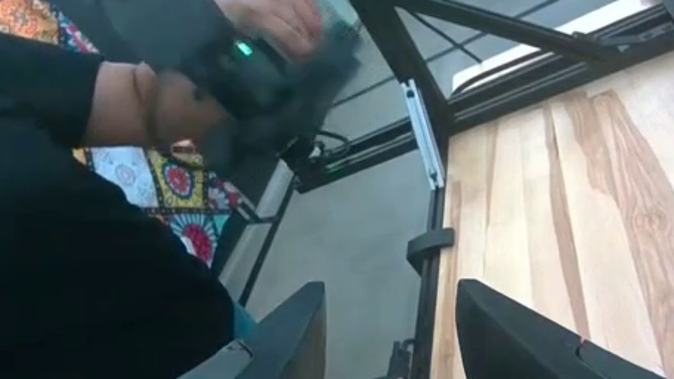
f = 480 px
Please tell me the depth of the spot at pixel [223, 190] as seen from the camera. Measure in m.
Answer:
The depth is 2.734 metres.
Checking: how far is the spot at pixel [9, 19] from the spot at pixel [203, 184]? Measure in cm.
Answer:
~108.6 centimetres
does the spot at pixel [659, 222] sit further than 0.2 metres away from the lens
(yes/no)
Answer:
yes
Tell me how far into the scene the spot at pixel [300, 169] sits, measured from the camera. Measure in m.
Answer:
I'd say 0.824 metres.
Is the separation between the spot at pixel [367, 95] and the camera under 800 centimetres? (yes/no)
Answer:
yes
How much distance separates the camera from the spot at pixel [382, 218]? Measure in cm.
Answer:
Depth: 221.5 centimetres.
